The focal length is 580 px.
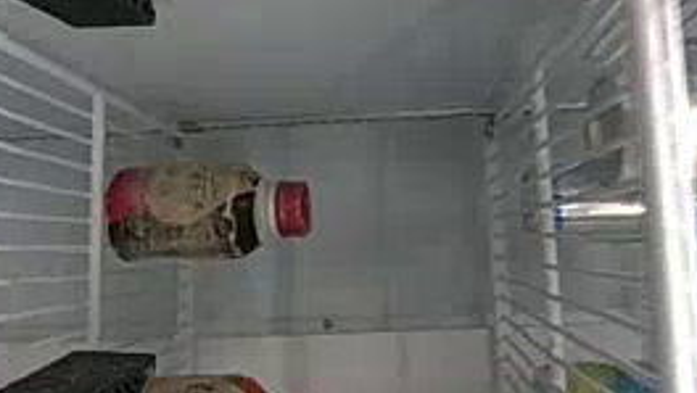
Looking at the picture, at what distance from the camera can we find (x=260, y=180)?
1.252 ft

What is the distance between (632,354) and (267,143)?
0.37 meters

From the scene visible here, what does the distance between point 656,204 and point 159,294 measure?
42.9 cm

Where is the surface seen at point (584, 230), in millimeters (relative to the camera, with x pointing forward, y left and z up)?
(361, -150, -22)

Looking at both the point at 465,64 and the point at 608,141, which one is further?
the point at 465,64

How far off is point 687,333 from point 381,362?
0.36 metres

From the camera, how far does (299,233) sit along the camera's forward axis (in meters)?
0.38

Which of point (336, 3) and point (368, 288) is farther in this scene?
point (368, 288)

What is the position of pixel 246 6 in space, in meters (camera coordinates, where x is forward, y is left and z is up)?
(0.270, 0.048, 0.090)

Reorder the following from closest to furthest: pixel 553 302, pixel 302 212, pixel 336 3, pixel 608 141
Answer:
pixel 608 141, pixel 336 3, pixel 553 302, pixel 302 212

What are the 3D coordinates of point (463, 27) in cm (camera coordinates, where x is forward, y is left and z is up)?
(30.4, -6.2, 9.1)

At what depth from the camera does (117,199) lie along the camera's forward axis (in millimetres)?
371

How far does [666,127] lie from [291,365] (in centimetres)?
41.3

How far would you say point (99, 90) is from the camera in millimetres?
373

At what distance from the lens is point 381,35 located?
12.32 inches

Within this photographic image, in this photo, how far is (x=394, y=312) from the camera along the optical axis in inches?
20.69

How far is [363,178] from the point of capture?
530 mm

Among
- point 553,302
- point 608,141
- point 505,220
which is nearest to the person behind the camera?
point 608,141

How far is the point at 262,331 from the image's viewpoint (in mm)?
534

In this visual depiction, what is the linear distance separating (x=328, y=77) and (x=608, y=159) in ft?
0.70

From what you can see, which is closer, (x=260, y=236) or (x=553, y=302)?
(x=553, y=302)

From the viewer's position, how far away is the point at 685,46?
0.35 metres

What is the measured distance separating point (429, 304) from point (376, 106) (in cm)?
18.8
